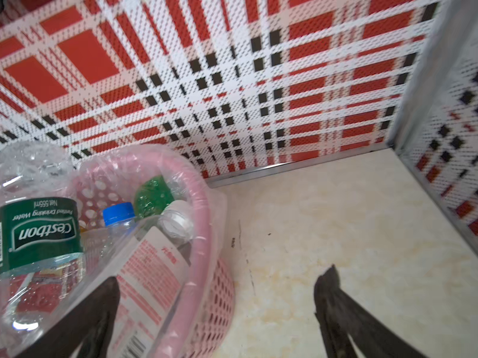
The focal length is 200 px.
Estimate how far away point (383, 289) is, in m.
0.322
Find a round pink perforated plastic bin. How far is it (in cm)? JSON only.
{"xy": [183, 342], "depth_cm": 13.7}
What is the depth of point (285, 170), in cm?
50.8
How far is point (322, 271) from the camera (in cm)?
35.9
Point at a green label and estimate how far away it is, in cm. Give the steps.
Location: (36, 230)
Endpoints: (30, 199), (39, 260)
Size in pixels = √((39 − 30)² + (260 − 199)²) = 62 px
True size ≈ 5.2 cm
Depth = focal length × true size / size in pixels = 200 × 5.2 / 62 = 16.8 cm
